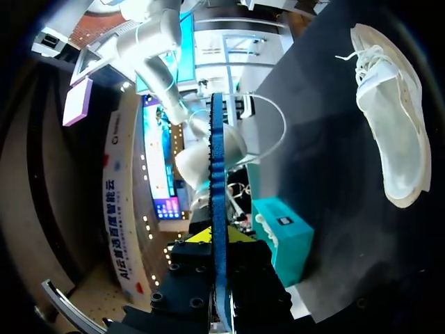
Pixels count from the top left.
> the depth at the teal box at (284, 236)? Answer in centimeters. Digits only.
39.2
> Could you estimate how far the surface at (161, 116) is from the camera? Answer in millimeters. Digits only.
5617
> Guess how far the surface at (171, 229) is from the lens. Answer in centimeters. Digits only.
637.9
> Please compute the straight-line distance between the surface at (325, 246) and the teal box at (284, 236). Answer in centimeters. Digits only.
14.0
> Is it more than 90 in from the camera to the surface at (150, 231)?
Yes
